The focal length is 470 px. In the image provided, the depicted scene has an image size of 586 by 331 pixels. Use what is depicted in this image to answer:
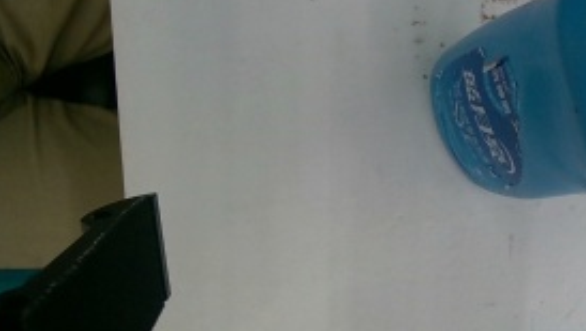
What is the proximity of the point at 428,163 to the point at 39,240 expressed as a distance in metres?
0.333

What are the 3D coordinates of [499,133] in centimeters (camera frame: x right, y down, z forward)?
(8.8, -1.4, 19.1)

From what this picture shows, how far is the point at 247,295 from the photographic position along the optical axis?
0.955 feet

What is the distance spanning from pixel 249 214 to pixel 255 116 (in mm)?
61

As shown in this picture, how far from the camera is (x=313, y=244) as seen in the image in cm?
28.8

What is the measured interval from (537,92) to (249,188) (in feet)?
0.597

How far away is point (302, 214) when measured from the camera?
0.288m

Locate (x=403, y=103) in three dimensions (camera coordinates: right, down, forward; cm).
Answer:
(6.8, -3.8, 28.3)

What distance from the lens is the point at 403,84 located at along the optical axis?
0.282m

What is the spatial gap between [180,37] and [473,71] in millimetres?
177

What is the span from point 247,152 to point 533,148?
0.556 feet

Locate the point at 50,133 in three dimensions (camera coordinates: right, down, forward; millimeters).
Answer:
(-218, -29, 438)

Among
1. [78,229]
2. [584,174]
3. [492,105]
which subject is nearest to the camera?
[584,174]

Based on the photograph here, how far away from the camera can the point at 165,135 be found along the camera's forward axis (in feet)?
0.960

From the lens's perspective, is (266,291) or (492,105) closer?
(492,105)

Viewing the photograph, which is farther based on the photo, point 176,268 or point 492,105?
point 176,268

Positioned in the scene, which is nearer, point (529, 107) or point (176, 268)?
point (529, 107)

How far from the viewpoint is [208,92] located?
0.290 metres

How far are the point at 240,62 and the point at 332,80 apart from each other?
0.187 ft

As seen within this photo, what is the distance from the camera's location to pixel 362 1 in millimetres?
283

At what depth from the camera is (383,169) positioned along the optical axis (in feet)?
0.932

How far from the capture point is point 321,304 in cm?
28.8

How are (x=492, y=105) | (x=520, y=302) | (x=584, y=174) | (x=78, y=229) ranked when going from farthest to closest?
(x=78, y=229)
(x=520, y=302)
(x=492, y=105)
(x=584, y=174)
